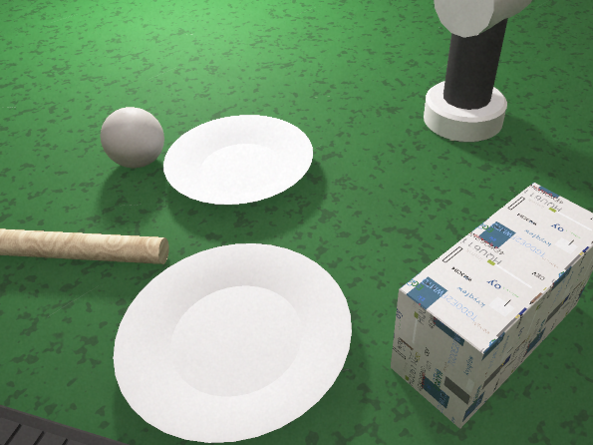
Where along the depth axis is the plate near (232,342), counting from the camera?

17.4 inches

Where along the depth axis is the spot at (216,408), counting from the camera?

15.6 inches

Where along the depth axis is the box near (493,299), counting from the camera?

13.4 inches

